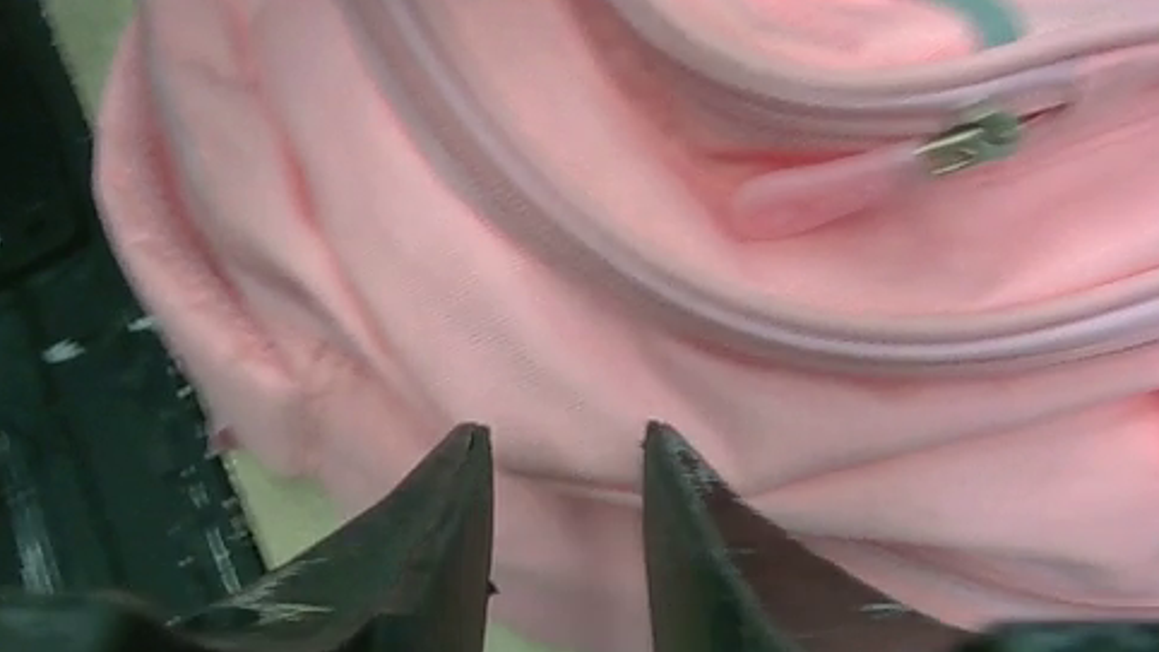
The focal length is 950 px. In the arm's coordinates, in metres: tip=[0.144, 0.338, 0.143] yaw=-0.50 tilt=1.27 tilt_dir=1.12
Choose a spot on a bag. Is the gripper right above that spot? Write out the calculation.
Bag: at (840, 111)
Where the gripper would land: (581, 469)
Offset right in the image ≈ 0.045 m
Offset up in the image ≈ 0.044 m
Image right, in the arm's axes = (cos(yaw), sin(yaw)) = (cos(-0.50), sin(-0.50)) = (0.878, -0.479)
Image up, in the arm's axes = (-sin(yaw), cos(yaw)) = (0.479, 0.878)
Move = offset right × image right + offset up × image up = 0.045 × (0.878, -0.479) + 0.044 × (0.479, 0.878) = (0.061, 0.017) m
New position = tip + move = (0.144, 0.338) + (0.061, 0.017) = (0.205, 0.355) m
Distance to move = √(0.061² + 0.017²) = 0.063 m
Lined up (within 0.02 m)? 0.063 ≥ 0.02, so no
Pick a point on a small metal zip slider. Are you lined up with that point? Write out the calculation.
Small metal zip slider: at (991, 135)
Where the gripper would land: (581, 469)
Offset right in the image ≈ 0.068 m
Offset up in the image ≈ 0.043 m
Image right, in the arm's axes = (cos(yaw), sin(yaw)) = (cos(-0.50), sin(-0.50)) = (0.878, -0.479)
Image up, in the arm's axes = (-sin(yaw), cos(yaw)) = (0.479, 0.878)
Move = offset right × image right + offset up × image up = 0.068 × (0.878, -0.479) + 0.043 × (0.479, 0.878) = (0.080, 0.005) m
New position = tip + move = (0.144, 0.338) + (0.080, 0.005) = (0.224, 0.343) m
Distance to move = √(0.080² + 0.005²) = 0.080 m
Lined up (within 0.02 m)? 0.080 ≥ 0.02, so no
